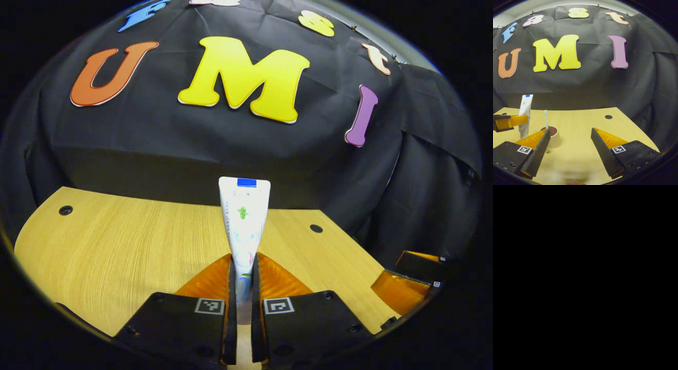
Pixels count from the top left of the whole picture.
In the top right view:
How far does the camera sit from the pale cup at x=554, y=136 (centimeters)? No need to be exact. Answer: Close to 22 cm.
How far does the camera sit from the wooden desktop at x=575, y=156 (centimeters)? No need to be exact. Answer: Close to 21 cm.
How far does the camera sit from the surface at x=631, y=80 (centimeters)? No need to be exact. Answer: Close to 57 cm.
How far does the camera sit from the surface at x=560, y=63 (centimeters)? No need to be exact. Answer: Close to 50 cm.
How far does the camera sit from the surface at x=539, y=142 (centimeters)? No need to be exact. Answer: Close to 8 cm.
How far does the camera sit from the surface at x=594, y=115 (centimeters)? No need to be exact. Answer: Close to 53 cm.
